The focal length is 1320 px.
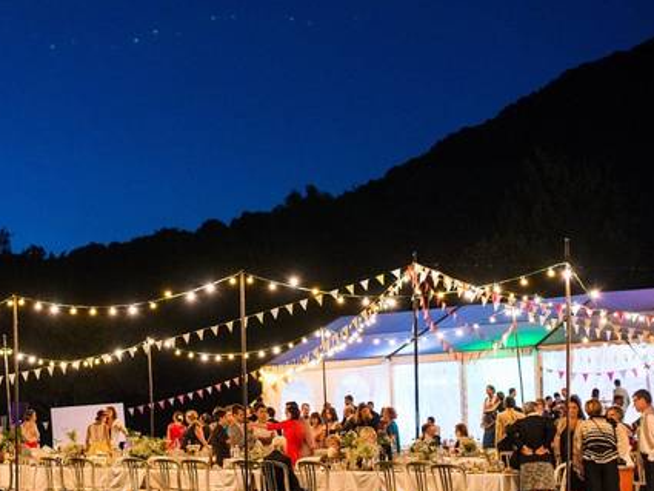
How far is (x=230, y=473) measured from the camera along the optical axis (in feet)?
51.0

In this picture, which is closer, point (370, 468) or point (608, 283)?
point (370, 468)

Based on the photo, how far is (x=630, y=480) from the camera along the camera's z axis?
568 inches

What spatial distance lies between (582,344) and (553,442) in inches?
473

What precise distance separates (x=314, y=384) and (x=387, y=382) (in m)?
1.74

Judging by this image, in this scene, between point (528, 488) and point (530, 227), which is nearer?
point (528, 488)

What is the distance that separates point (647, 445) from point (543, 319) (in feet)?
35.0

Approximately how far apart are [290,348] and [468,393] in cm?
435

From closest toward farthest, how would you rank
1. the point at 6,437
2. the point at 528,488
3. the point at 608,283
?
1. the point at 528,488
2. the point at 6,437
3. the point at 608,283

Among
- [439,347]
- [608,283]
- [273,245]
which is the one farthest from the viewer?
[273,245]

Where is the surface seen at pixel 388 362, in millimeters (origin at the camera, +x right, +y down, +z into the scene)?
(1137, 2199, 25430)

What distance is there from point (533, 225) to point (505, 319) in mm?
23627

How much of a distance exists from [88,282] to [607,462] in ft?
191

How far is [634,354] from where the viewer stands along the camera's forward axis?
24.9m

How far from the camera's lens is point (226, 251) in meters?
70.6

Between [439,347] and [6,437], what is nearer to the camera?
[6,437]

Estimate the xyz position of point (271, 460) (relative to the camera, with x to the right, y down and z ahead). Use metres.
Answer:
(-0.62, 2.38, 14.81)

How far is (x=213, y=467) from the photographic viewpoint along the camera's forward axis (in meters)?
15.7

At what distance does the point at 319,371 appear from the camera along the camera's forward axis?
86.6 ft

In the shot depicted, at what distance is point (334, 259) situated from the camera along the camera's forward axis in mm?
68289

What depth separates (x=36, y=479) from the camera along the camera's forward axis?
55.7ft

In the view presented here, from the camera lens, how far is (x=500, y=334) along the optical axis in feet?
82.4

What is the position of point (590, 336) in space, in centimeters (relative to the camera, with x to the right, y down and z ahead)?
(479, 165, 2515)
